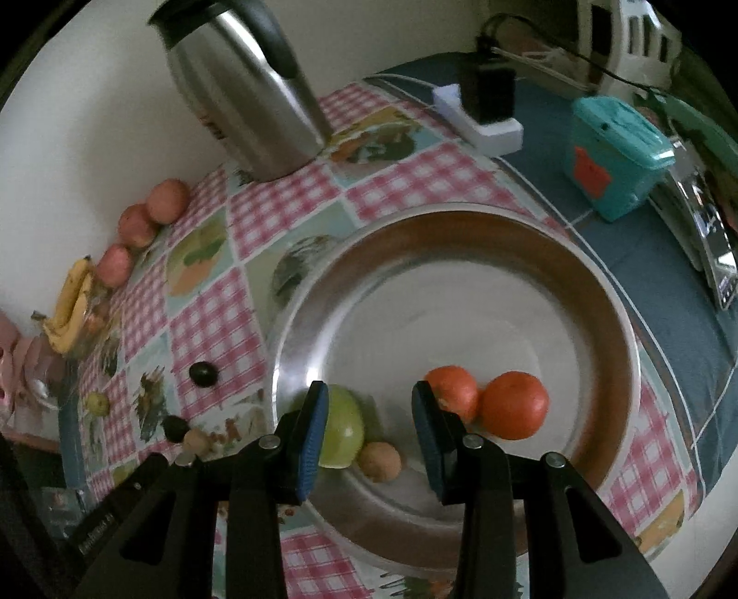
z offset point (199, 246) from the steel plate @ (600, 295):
16.5 cm
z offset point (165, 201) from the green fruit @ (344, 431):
16.2 cm
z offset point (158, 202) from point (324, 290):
11.9 cm
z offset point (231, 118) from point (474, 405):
7.2 cm
